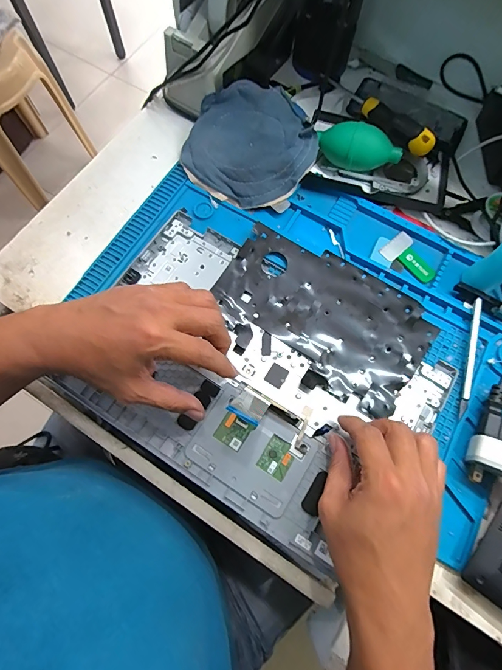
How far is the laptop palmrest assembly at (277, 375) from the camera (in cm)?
36.9
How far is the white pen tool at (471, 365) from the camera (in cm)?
37.6
